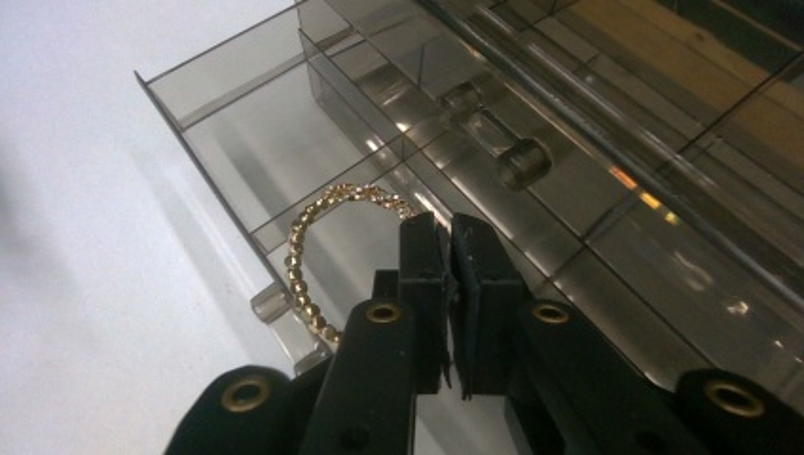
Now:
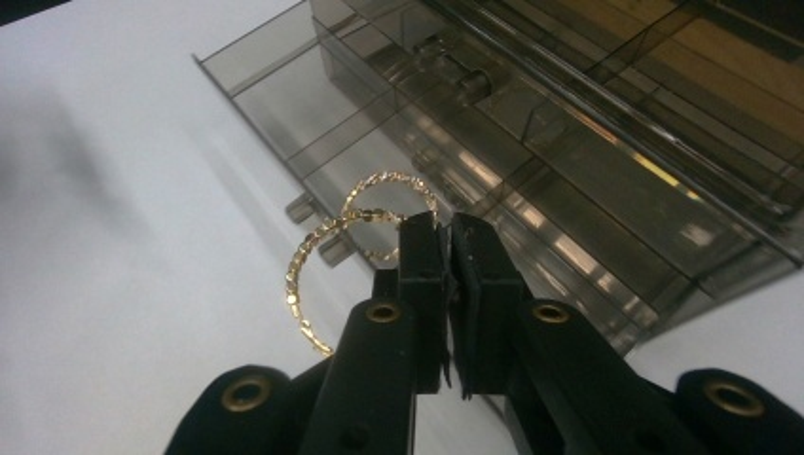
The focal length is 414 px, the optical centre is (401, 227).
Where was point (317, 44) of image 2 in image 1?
[303, 62]
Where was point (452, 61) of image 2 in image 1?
[493, 121]
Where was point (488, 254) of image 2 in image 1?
on the gripper
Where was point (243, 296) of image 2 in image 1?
[193, 391]
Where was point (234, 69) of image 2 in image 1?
[192, 92]
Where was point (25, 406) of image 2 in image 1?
out of view
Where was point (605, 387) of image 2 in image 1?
on the gripper
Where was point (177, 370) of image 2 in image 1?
out of view
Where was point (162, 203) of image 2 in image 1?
[94, 254]
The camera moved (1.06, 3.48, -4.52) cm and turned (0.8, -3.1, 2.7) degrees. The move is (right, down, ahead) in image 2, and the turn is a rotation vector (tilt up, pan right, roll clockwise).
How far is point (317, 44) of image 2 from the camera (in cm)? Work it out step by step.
In image 1: (303, 62)
Lens distortion: small
With the camera's turn undone = (303, 62) rotated by (-0.8, 3.1, -2.7) degrees = (319, 75)
Disparity in y = 75 - 44 = 31 px
Pixels from centre = 75 - 227 = -152 px
Depth = (focal length * move down - pixels from centre * move ahead) / disparity = (414 * 3.48 - (-152) * (-4.52)) / 31 = (1440.72 - 687.04) / 31 = 753.68 / 31 = 24.3 cm
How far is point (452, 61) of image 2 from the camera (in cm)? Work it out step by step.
In image 1: (493, 121)
Lens distortion: small
With the camera's turn undone = (493, 121) rotated by (-0.8, 3.1, -2.7) degrees = (511, 121)
Disparity in y = 121 - 61 = 60 px
Pixels from centre = 121 - 227 = -106 px
Depth = (focal length * move down - pixels from centre * move ahead) / disparity = (414 * 3.48 - (-106) * (-4.52)) / 60 = (1440.72 - 479.12) / 60 = 961.6 / 60 = 16.0 cm
